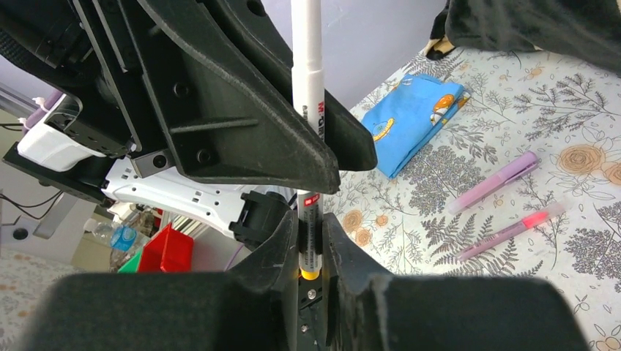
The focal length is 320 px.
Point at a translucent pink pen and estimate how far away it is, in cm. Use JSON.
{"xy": [555, 210], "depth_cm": 33.2}
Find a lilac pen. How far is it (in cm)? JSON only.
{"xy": [523, 164], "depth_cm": 36.8}
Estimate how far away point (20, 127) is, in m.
0.60
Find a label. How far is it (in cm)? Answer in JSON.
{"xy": [124, 237], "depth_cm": 84.7}
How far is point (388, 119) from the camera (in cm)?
56.2
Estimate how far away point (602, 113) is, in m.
0.36
